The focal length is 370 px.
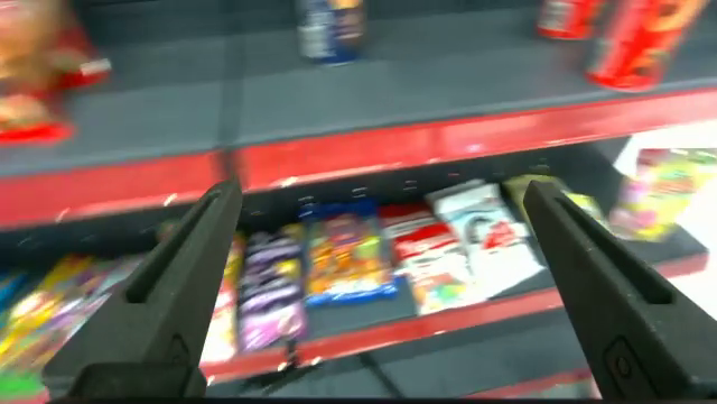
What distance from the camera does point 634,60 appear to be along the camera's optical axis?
379 millimetres

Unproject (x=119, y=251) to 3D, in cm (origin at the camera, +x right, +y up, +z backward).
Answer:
(-51.3, -8.9, -77.5)

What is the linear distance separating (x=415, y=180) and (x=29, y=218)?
655 mm

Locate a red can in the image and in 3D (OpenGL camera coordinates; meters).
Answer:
[627,45], at (0.267, 0.166, -0.377)

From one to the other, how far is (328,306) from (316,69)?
15.81 inches

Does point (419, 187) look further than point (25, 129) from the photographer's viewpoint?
Yes

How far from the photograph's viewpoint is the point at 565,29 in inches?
19.70

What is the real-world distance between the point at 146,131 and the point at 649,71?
0.51 m

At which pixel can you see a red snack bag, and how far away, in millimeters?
[33, 67], 368 millimeters

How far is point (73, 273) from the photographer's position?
70.7 centimetres

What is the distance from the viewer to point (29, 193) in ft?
1.05

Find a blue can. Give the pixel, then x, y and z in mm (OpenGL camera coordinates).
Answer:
(331, 26), at (-36, 210, -424)

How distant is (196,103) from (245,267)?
389 millimetres

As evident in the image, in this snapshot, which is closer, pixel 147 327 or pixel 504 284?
pixel 147 327

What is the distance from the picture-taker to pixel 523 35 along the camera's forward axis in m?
0.52

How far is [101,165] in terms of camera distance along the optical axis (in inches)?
12.62

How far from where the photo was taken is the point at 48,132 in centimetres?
35.1

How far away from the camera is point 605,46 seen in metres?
0.40

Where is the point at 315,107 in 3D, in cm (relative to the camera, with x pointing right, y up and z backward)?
(-4.9, 10.6, -38.3)

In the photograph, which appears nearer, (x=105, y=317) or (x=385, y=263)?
(x=105, y=317)
